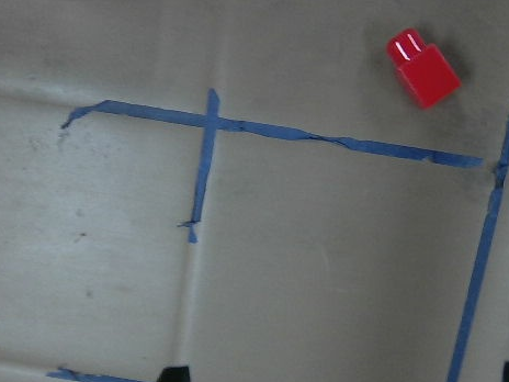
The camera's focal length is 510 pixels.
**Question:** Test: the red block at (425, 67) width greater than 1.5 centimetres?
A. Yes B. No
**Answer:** A.

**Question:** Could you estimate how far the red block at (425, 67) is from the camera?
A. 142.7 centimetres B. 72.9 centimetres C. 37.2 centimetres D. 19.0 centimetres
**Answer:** C.

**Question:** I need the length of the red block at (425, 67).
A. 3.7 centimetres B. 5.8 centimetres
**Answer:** B.

